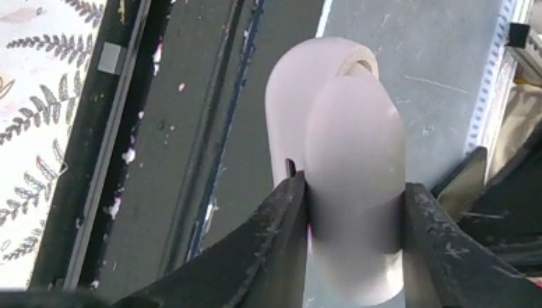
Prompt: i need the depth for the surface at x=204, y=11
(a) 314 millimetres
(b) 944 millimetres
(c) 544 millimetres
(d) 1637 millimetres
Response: a

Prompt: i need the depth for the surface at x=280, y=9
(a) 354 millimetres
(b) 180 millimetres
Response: a

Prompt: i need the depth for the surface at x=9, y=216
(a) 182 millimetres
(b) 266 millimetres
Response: b

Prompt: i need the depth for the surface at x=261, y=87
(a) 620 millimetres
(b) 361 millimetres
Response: b

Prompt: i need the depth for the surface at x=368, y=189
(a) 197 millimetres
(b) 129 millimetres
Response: b

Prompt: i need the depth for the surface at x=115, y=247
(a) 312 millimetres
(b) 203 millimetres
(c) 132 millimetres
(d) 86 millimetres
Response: a

